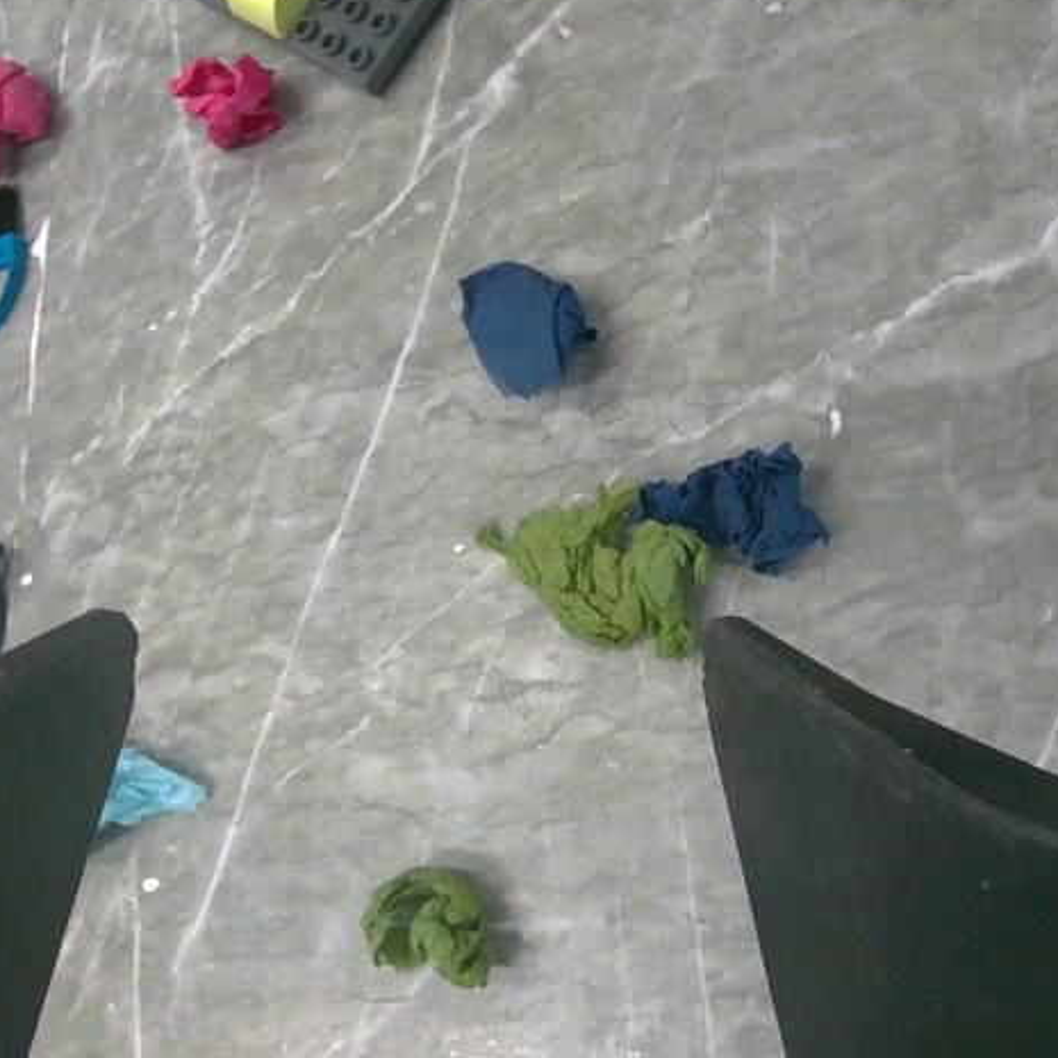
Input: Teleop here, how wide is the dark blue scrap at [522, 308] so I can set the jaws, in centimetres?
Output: Roughly 3.7 cm
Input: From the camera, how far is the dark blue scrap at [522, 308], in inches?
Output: Roughly 12.9 in
